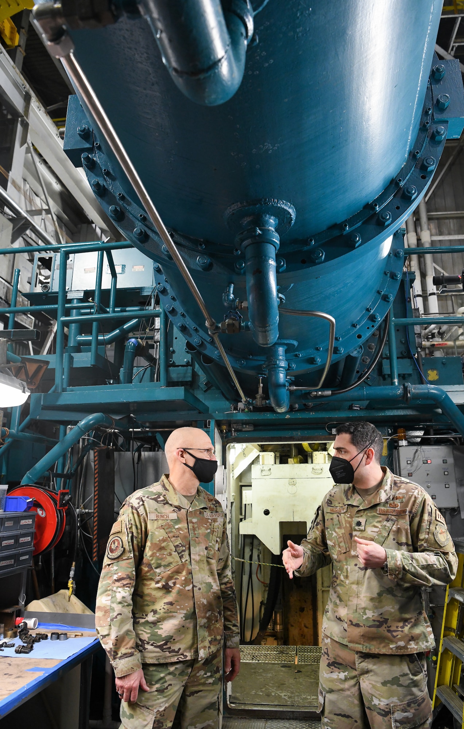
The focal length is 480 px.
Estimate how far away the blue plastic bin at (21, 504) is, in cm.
353.1
